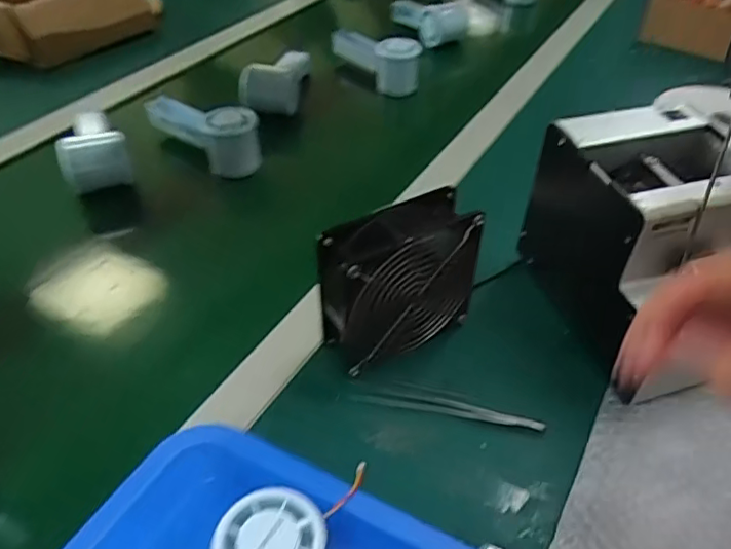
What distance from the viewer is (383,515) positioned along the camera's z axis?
36.1 cm

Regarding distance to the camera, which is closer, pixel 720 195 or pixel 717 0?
pixel 720 195

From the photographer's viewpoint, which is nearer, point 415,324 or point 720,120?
point 415,324

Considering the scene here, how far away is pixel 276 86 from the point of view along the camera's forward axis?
75.1 centimetres

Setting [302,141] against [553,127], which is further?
[302,141]

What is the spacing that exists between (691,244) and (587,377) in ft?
0.426

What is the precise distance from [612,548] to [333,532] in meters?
0.174

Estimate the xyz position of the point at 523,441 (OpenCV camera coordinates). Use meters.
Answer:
(0.113, 0.119, 0.430)

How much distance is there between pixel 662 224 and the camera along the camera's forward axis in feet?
1.302

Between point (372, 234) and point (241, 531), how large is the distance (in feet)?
0.677

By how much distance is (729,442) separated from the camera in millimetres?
415

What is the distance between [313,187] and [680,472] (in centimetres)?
71.8

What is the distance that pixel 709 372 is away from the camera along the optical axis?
28.0 cm

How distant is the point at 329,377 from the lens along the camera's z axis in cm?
46.7

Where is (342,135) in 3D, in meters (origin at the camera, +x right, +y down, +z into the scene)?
(-0.034, -0.206, 0.907)

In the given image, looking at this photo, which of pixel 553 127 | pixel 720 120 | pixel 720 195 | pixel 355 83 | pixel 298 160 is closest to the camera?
pixel 720 195

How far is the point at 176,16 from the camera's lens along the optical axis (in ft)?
4.068

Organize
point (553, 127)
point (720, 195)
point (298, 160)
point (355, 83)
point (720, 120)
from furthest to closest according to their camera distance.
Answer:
1. point (298, 160)
2. point (355, 83)
3. point (720, 120)
4. point (553, 127)
5. point (720, 195)

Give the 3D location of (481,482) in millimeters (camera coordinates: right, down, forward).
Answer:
(79, 142, 414)

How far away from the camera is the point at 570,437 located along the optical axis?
42.9 centimetres

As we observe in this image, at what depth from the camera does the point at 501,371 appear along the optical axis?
18.61 inches

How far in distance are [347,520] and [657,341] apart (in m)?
0.207

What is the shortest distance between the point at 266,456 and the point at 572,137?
1.042ft
